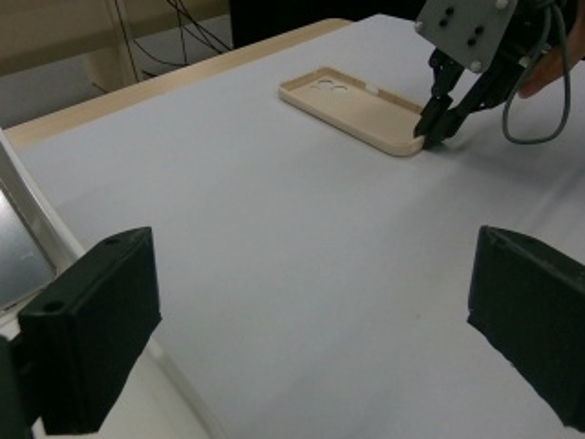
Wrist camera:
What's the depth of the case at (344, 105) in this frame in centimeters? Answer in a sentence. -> That's 41.1cm.
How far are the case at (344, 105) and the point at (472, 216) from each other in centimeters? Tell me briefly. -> Roughly 18.5cm in a straight line.
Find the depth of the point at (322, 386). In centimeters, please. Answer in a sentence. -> It's about 19.5cm away.
